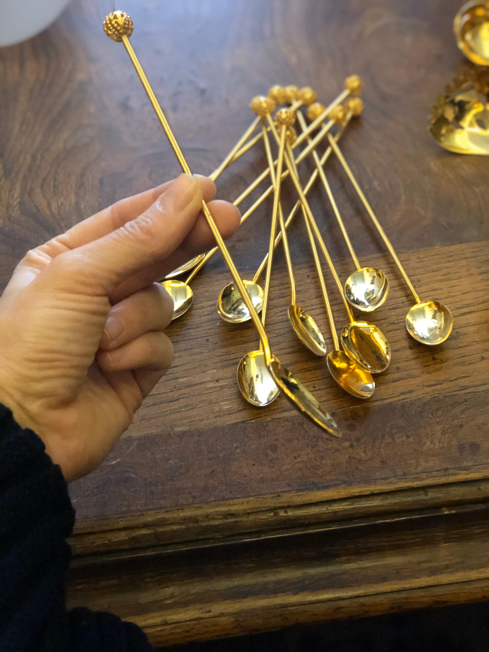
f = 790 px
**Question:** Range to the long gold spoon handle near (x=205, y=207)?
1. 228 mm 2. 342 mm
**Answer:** 2.

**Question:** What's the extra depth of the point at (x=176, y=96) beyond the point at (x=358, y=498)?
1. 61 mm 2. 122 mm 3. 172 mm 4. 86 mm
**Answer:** 3.

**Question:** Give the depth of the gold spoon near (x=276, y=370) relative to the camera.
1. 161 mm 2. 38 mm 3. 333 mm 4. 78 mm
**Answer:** 3.

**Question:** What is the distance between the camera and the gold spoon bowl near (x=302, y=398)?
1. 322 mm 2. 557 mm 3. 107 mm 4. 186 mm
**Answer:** 1.

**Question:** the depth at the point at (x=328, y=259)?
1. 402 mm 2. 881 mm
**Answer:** 1.

